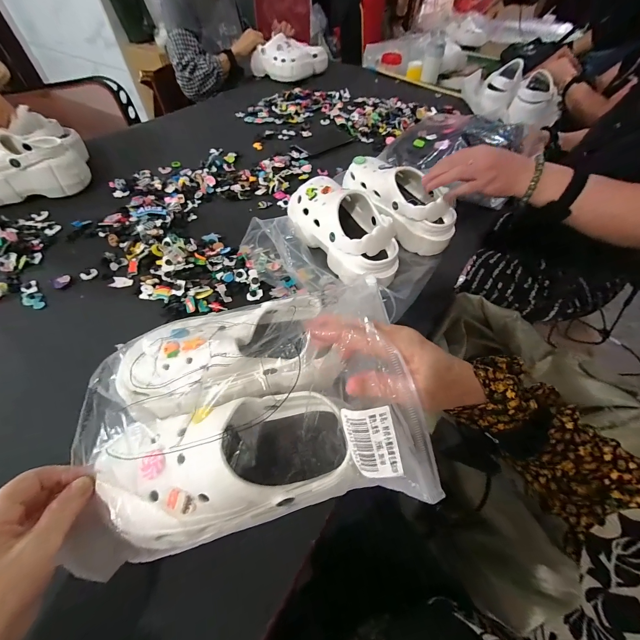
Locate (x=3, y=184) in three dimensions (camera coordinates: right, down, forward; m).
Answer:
(-0.608, -0.260, 0.548)

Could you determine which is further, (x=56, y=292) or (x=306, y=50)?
(x=306, y=50)

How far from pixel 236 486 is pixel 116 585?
15.8cm

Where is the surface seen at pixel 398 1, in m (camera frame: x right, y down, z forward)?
(0.496, -2.009, 1.802)

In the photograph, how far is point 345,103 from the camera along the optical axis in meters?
0.999

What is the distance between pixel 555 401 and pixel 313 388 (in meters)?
0.242

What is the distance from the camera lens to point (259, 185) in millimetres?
646

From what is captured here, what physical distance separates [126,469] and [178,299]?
27.1 centimetres

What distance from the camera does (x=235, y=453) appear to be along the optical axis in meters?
0.221

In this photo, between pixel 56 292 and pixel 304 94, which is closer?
pixel 56 292

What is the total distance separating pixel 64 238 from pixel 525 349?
1.031m

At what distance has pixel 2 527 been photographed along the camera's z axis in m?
0.199

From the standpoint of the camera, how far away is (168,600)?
276mm

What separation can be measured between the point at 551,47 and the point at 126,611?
108.03 inches

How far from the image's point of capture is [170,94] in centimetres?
116.8

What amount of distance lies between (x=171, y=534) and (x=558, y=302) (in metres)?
0.964

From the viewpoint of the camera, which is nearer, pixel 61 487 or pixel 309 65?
pixel 61 487

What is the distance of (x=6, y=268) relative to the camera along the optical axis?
18.89 inches

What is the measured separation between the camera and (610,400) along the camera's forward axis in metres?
0.592

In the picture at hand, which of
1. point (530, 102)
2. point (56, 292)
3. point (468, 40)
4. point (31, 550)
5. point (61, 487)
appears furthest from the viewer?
point (468, 40)

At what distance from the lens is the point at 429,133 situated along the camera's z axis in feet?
2.178

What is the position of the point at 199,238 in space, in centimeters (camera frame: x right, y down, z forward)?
(-22.7, -15.5, 54.0)

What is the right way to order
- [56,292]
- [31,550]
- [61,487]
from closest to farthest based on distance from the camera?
[31,550], [61,487], [56,292]
